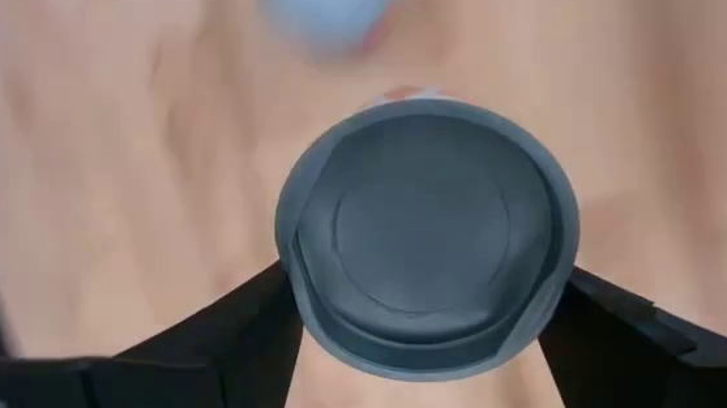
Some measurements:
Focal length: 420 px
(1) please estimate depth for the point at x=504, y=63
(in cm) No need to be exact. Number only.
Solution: 25
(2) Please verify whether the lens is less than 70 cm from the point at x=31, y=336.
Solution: yep
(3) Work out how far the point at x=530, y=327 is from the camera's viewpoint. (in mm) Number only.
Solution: 94
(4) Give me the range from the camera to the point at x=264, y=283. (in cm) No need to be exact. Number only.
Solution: 9
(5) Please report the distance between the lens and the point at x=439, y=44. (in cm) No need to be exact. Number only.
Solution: 25
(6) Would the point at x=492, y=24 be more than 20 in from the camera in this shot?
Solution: nope
